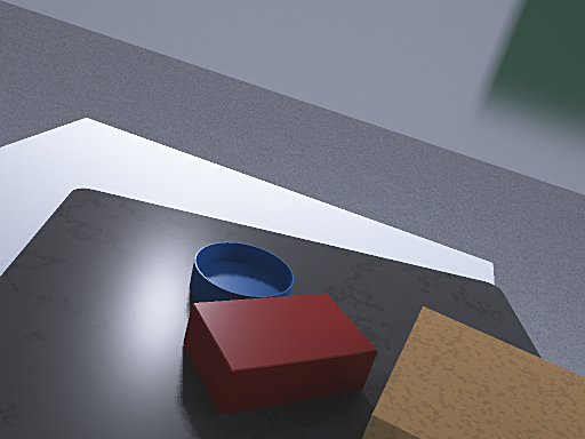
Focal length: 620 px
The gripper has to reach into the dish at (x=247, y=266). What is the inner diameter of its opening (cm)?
7.8
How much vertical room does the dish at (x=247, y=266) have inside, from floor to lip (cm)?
1.8
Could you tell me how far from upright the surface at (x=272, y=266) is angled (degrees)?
2
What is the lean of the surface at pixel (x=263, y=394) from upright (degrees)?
0
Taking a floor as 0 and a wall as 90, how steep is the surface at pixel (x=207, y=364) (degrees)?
90
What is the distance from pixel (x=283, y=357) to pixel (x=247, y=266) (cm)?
15.6
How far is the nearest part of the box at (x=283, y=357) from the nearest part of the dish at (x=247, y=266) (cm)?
1.4
